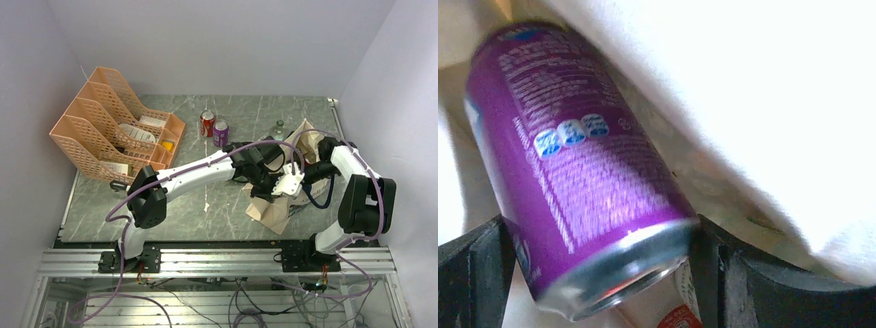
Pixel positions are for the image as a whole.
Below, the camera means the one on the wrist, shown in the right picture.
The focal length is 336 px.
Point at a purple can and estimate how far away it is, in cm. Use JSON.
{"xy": [578, 156], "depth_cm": 10.5}
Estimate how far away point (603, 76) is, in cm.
12.9
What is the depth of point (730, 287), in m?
0.10
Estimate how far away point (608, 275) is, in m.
0.10
